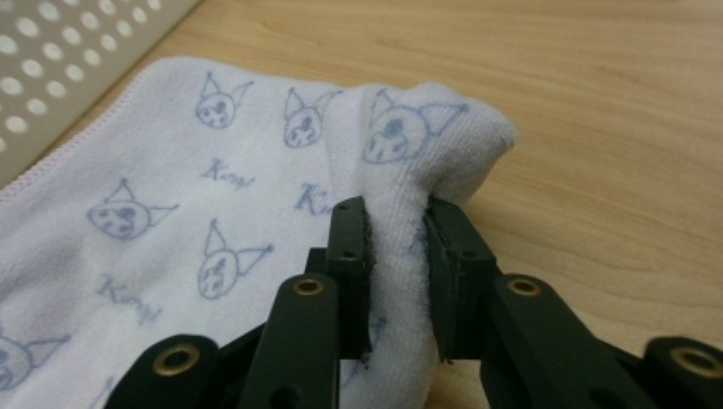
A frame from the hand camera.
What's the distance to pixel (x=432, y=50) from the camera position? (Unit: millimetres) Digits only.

198

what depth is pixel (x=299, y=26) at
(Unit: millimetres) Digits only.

238

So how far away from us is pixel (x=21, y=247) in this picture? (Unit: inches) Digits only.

4.7

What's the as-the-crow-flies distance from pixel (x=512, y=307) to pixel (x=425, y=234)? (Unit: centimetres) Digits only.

3.1

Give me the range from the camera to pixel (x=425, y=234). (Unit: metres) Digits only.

0.092

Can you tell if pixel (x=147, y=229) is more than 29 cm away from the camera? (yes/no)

No

